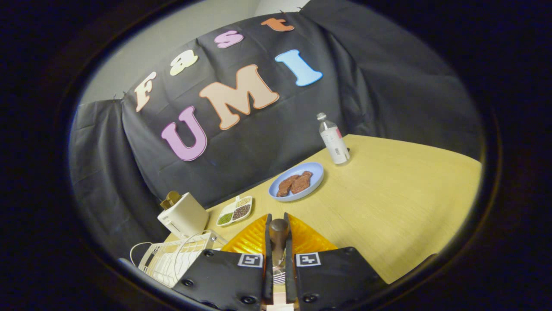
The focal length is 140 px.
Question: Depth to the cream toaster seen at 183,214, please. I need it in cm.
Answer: approx. 38.2 cm

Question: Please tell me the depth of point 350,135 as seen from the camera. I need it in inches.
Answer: approx. 27.2 in

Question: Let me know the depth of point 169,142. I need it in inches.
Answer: approx. 27.6 in

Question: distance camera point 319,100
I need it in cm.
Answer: approx. 64.5 cm

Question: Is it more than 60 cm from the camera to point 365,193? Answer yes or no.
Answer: no

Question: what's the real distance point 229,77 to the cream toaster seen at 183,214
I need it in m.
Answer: approx. 0.805 m

